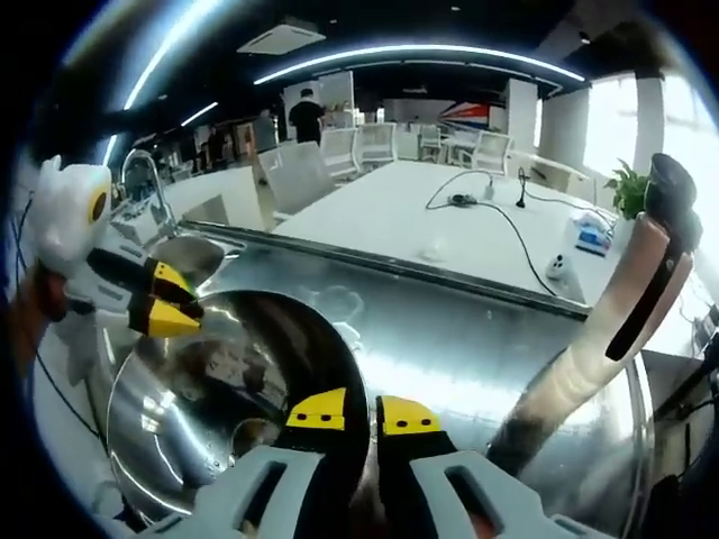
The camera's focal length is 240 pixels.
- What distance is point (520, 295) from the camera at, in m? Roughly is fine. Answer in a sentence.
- I'd say 0.3m.
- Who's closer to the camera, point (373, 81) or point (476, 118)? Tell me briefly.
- Going with point (373, 81).
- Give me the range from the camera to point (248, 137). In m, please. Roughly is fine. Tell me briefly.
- Estimated at 3.9m.
